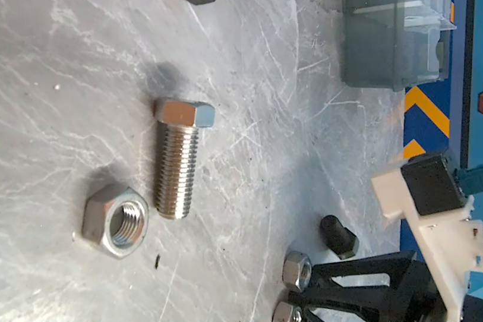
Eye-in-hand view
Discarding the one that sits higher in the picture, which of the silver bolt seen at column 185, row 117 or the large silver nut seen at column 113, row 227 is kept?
The large silver nut
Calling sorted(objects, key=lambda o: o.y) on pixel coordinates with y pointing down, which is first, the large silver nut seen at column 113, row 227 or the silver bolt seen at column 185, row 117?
The silver bolt
